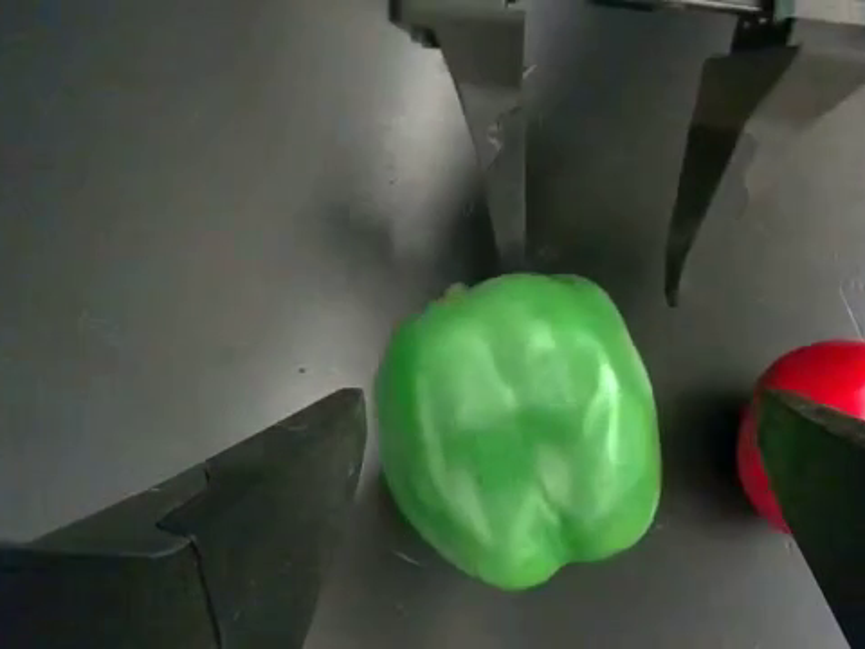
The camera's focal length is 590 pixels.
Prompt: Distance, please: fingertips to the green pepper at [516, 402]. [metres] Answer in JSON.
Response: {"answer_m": 0.03}

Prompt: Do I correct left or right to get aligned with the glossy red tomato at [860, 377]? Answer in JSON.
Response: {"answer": "right"}

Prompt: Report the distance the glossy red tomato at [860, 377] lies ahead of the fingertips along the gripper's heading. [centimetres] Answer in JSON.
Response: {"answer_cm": 6}

